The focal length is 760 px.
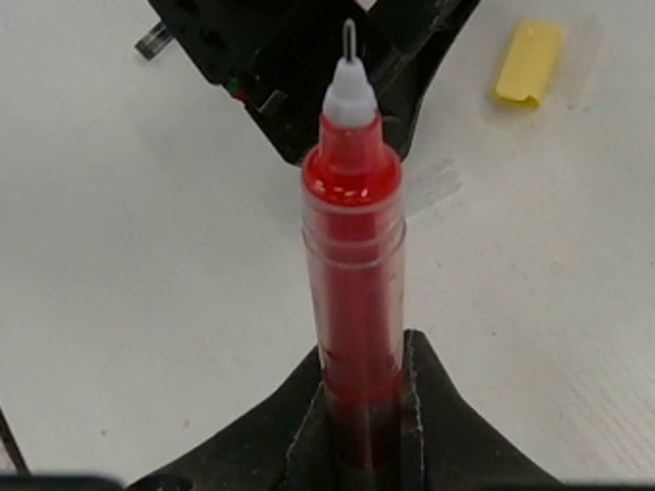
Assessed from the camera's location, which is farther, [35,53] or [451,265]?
[35,53]

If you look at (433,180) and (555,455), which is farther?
(433,180)

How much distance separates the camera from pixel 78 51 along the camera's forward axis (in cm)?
42.1

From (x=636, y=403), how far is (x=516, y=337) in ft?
0.17

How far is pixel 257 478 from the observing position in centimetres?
7.9

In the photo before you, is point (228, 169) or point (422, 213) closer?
point (422, 213)

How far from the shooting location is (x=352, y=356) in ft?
0.29

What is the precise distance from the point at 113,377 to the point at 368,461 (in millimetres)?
262

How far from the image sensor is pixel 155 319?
0.35 metres

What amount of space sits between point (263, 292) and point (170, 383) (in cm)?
5.6

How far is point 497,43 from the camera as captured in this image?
354mm

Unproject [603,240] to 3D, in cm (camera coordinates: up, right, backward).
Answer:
(0.2, 11.6, -30.7)

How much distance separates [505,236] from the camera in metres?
0.32

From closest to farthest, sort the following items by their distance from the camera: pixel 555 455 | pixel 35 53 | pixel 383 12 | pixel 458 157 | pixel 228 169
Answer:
pixel 383 12 < pixel 555 455 < pixel 458 157 < pixel 228 169 < pixel 35 53

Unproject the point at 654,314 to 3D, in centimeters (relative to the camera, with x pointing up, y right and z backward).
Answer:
(-2.7, 13.1, -29.1)

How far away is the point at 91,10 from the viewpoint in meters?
0.43

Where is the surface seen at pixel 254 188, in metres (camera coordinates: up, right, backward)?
(0.026, -0.034, -0.361)

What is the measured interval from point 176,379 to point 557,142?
197 mm

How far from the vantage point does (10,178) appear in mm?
402

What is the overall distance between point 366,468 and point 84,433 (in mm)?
263

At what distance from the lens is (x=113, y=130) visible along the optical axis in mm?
396

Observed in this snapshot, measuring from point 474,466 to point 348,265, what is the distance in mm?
27

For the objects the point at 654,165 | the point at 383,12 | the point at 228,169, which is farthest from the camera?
the point at 228,169
